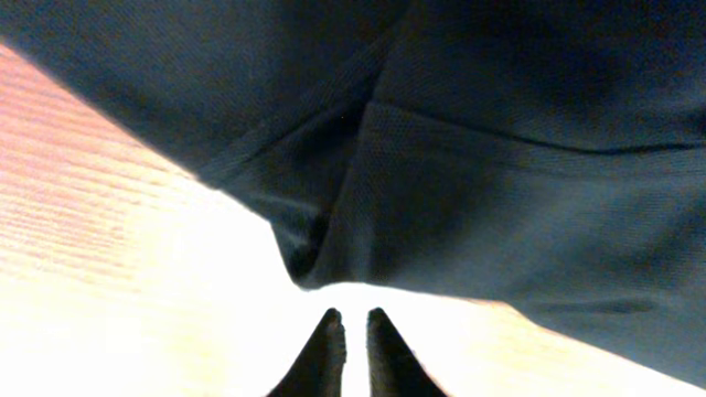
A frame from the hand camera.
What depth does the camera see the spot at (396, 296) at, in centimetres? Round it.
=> 13 cm
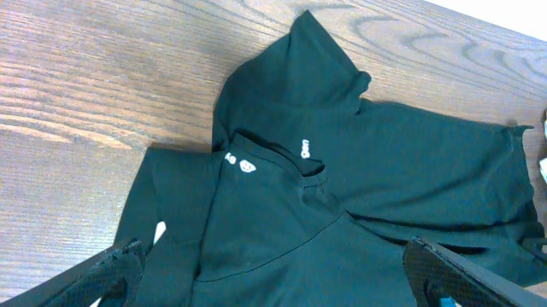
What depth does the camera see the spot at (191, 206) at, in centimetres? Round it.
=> 31 cm
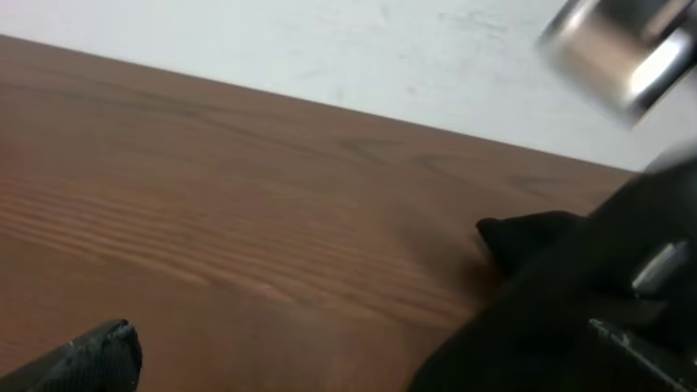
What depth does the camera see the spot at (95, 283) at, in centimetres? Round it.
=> 31 cm
